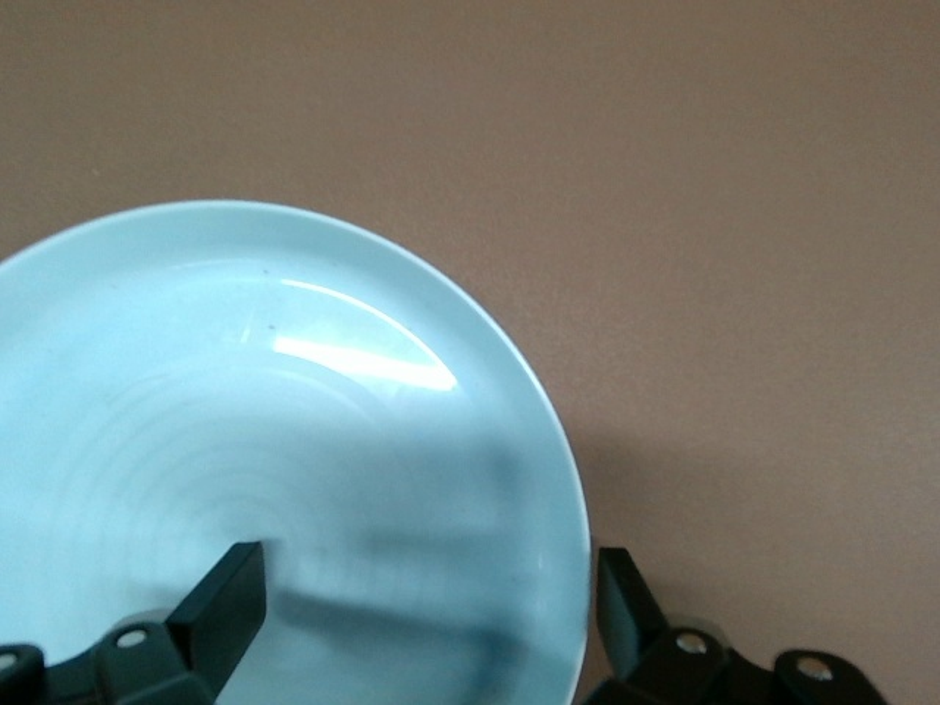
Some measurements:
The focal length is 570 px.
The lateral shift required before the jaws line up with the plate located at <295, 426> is 38 mm to the left.
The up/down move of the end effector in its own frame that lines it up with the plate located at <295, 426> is 40 mm up.
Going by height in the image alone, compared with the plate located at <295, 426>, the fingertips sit lower.
